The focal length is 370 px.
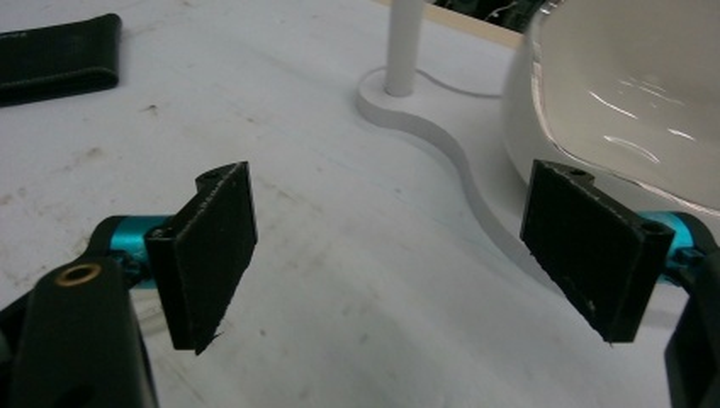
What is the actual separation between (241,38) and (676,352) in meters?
0.354

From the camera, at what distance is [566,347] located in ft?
0.518

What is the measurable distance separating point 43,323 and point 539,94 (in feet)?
0.524

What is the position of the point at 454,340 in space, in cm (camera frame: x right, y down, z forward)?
(4.1, 5.9, 15.9)

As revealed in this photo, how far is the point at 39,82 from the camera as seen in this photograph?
258 millimetres

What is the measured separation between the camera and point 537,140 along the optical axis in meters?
0.147

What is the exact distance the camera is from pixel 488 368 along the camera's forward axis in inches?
6.00

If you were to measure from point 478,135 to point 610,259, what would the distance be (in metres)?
0.156

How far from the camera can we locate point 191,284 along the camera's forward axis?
0.075 m

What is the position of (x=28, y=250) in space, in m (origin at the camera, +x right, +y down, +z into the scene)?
(-0.169, 0.023, 0.187)

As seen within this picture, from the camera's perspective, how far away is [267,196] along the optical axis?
210 millimetres

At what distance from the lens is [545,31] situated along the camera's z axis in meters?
0.168

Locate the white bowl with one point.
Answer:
(646,94)

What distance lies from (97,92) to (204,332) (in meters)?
0.277

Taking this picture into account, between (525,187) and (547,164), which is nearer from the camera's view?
(547,164)

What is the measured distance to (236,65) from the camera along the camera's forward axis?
299 millimetres
